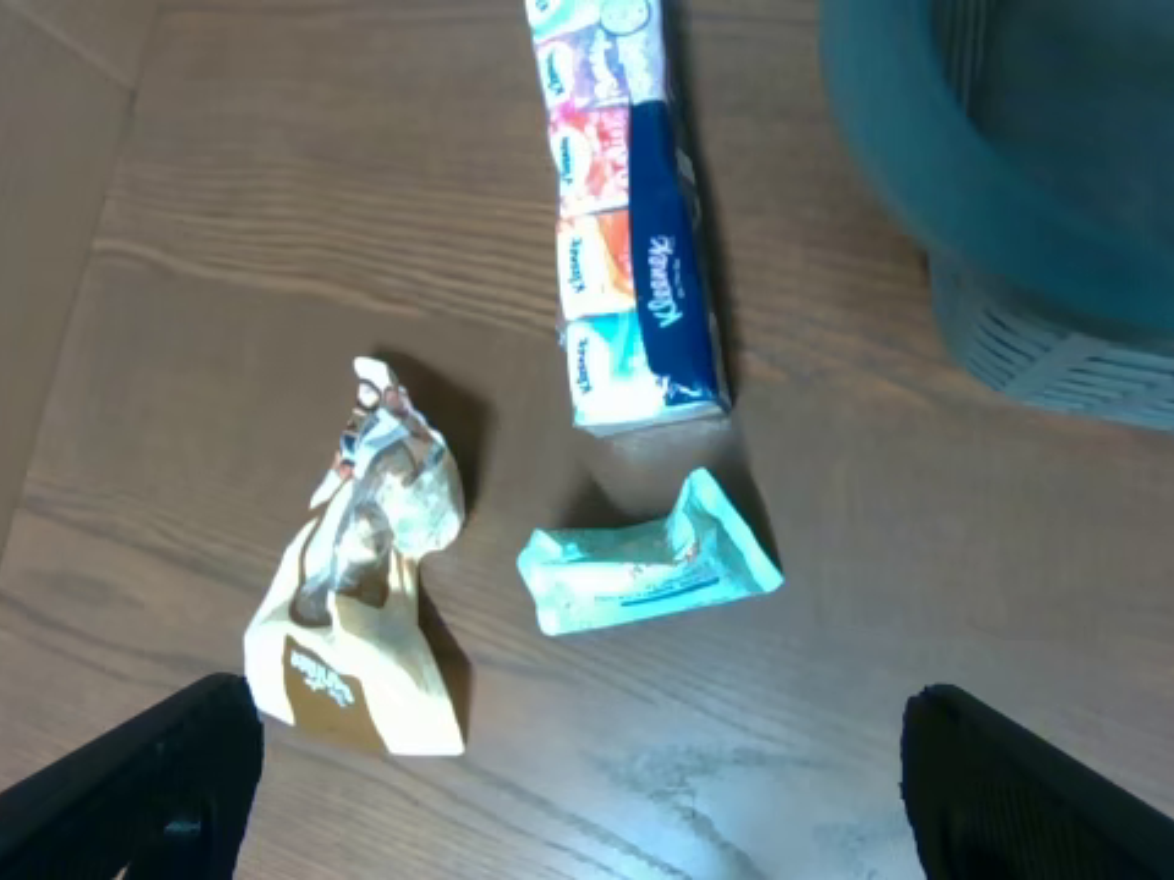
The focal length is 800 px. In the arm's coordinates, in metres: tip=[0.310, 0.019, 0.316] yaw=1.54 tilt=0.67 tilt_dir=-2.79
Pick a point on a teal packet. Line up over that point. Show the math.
Teal packet: pixel (610, 575)
Going straight down, the gripper lands at: (758, 605)
Offset right in the image ~ -0.065 m
Offset up in the image ~ 0.015 m
Image right, in the arm's axes = (cos(yaw), sin(yaw)) = (cos(1.54), sin(1.54)) = (0.031, 1.000)
Image up, in the arm's axes = (-sin(yaw), cos(yaw)) = (-1.000, 0.031)
Move = offset right * image right + offset up * image up = -0.065 * (0.031, 1.000) + 0.015 * (-1.000, 0.031) = (-0.017, -0.065) m
Target = tip + move = (0.310, 0.019) + (-0.017, -0.065) = (0.293, -0.046) m
Distance to move = sqrt((-0.017)**2 + (-0.065)**2) = 0.067 m
Lined up before moving (within 0.02 m)? 0.067 >= 0.02, so no
